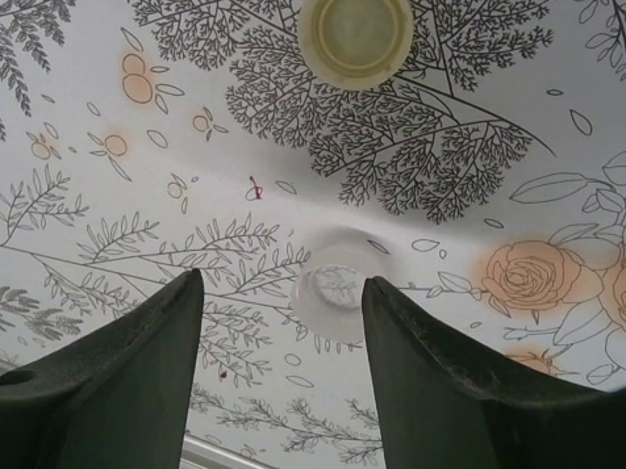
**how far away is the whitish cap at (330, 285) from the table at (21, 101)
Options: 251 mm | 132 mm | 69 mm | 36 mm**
132 mm

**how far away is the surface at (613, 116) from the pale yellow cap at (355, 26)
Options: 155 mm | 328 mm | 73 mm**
73 mm

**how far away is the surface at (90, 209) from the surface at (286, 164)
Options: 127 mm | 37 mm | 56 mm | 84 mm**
84 mm

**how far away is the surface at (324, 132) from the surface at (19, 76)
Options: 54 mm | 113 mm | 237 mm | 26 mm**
113 mm

